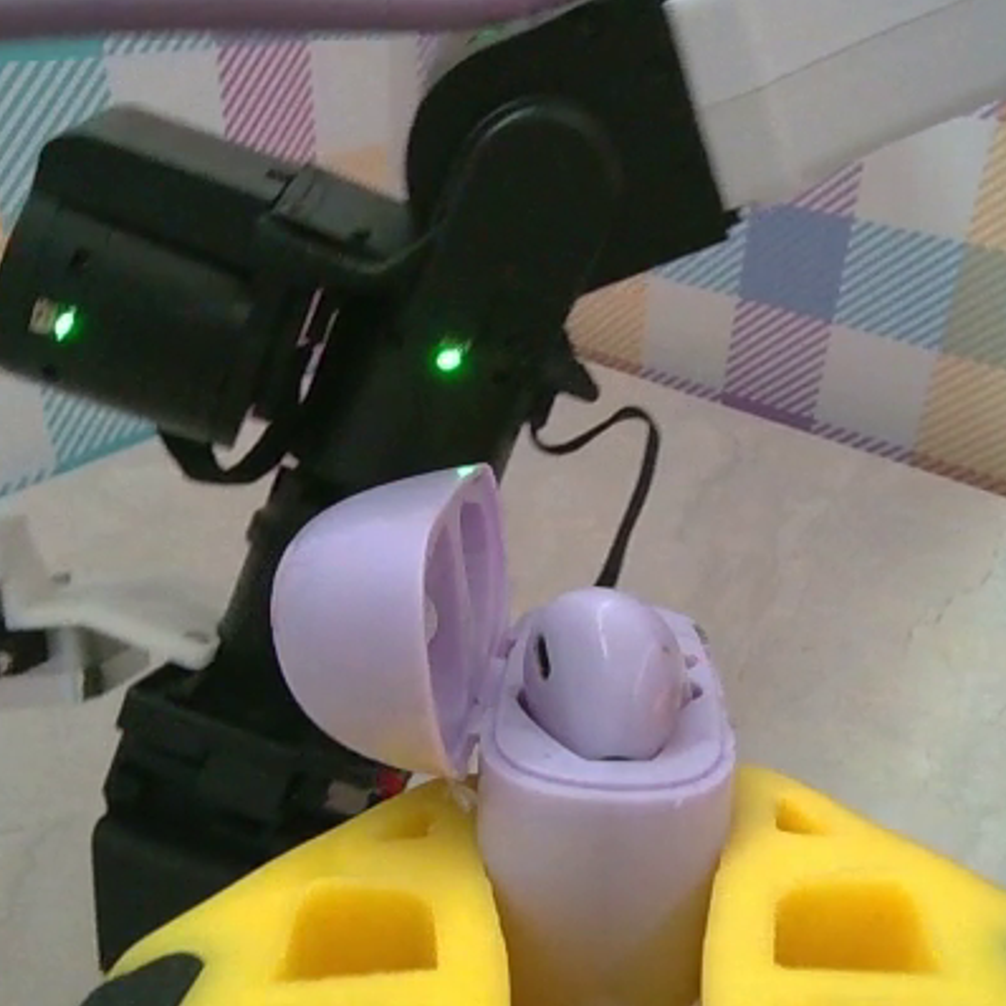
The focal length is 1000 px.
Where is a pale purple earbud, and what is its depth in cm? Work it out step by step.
Pixel: (605, 673)
Edges: (604, 590), (604, 759)
Size in pixels = 759 - 590 = 169 px
Actual size ~ 1.3 cm
Depth = focal length * actual size / size in pixels = 1000 * 1.3 / 169 = 7.7 cm
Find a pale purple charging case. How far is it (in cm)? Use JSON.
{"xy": [398, 648], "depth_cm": 7.0}
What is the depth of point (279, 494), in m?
0.250
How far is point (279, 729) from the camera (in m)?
0.232
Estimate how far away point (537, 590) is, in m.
0.591
